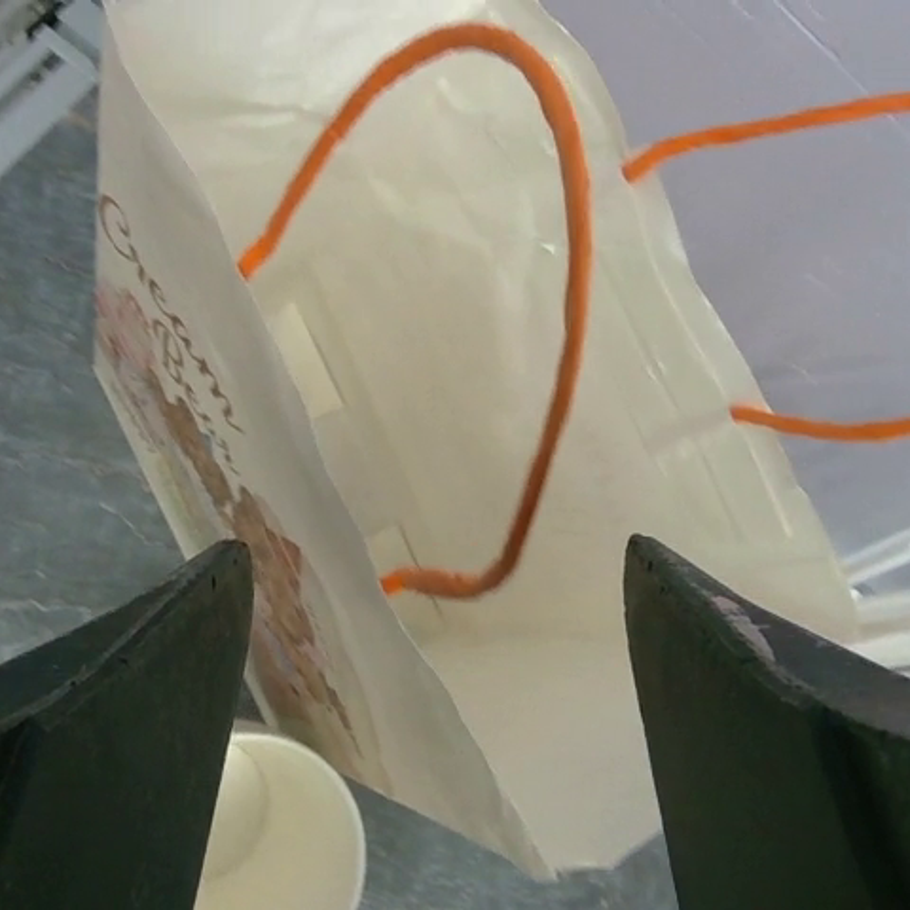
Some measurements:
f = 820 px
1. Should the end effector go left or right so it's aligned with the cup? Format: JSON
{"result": "left"}
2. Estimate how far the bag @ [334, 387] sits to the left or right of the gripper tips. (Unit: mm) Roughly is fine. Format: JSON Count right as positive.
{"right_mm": -55}
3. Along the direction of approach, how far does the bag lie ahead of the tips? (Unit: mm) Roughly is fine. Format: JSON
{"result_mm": 225}
